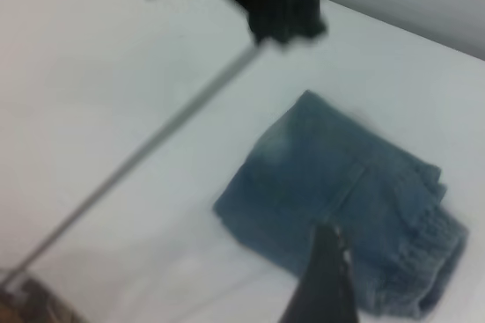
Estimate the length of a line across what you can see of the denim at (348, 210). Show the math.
True size: about 28.3 cm
Endpoints: (251, 152), (452, 272)
Size in pixels = sqrt((452 - 251)^2 + (272 - 152)^2) = 234 px
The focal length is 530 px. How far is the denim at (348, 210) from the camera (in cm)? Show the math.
Depth = focal length * true size / size in pixels = 530 * 28.3 / 234 = 64.1 cm
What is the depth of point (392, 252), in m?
0.603
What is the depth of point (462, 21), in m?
0.825
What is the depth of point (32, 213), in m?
0.770
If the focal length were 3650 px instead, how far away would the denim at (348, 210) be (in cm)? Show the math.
Depth = focal length * true size / size in pixels = 3650 * 28.3 / 234 = 441.4 cm
